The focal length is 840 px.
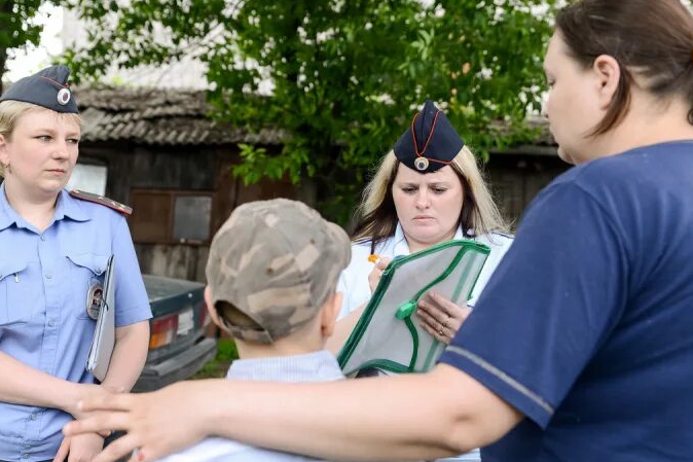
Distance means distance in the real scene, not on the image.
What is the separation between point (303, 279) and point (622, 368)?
481 mm

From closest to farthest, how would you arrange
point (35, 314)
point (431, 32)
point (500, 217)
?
point (35, 314), point (500, 217), point (431, 32)

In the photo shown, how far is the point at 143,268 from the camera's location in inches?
483

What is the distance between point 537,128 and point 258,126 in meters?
3.23

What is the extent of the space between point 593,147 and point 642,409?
1.35 ft

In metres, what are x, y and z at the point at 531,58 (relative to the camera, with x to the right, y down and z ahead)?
(1.58, -1.48, 7.24)

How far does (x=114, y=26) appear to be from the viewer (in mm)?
10930

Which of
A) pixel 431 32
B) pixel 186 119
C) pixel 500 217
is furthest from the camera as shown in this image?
pixel 186 119

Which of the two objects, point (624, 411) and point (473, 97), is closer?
point (624, 411)

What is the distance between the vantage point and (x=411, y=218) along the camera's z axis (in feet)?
8.28

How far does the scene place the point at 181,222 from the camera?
40.2ft

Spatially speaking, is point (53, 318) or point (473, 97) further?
point (473, 97)

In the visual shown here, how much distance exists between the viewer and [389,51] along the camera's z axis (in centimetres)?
736

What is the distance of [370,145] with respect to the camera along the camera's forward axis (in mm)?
7676

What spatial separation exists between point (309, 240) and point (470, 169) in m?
1.40

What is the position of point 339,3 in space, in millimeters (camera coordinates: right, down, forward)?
(-65, -2206, 8141)

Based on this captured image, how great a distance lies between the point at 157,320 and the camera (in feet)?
18.6

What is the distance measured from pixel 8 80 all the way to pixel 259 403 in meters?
10.6

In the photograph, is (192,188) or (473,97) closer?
(473,97)

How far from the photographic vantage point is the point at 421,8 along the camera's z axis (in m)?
7.62

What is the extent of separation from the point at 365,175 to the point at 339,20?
8.19 feet

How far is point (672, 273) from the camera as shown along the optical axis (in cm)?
115

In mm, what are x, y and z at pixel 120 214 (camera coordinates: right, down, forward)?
(-637, -46, 2353)
